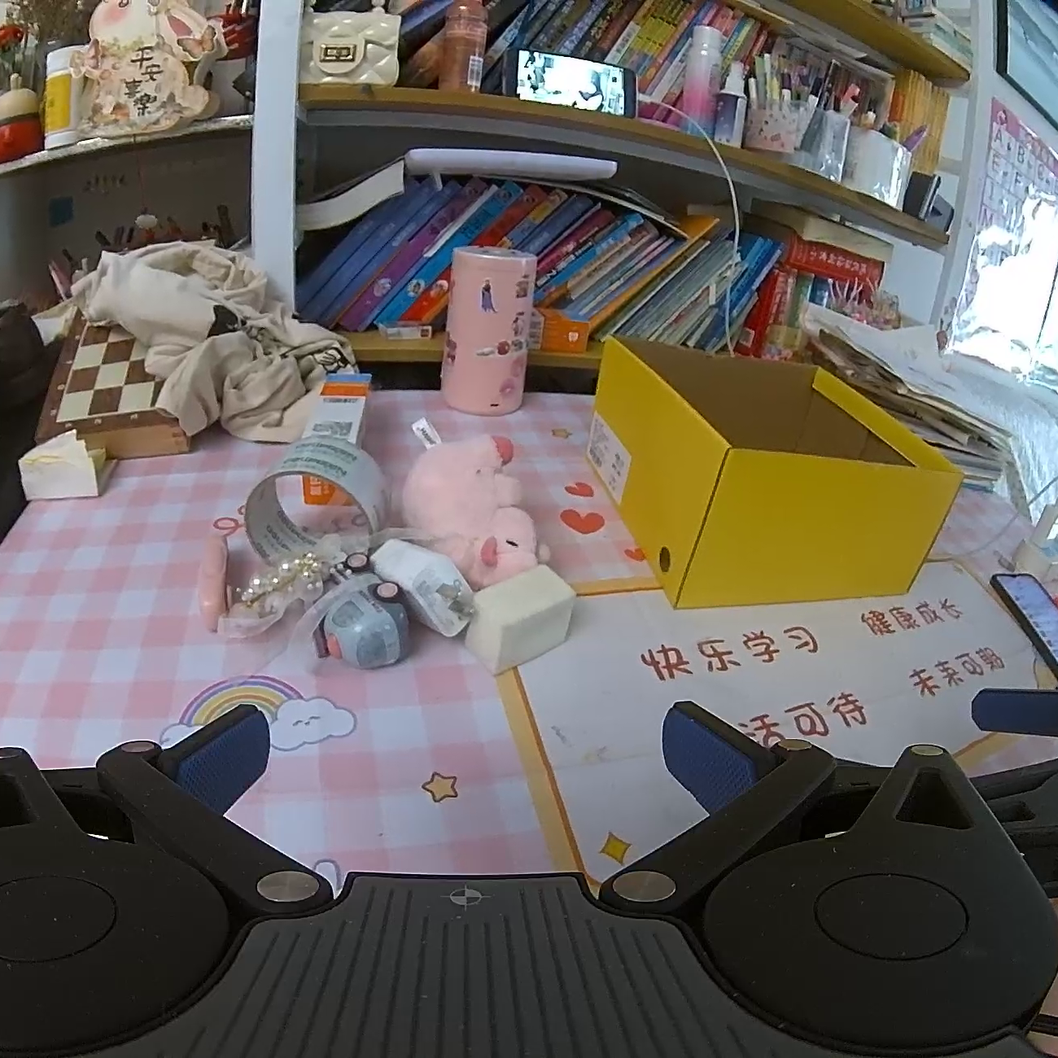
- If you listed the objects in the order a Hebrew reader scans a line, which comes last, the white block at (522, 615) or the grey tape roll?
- The grey tape roll
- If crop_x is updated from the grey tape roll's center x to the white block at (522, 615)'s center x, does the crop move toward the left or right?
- Right
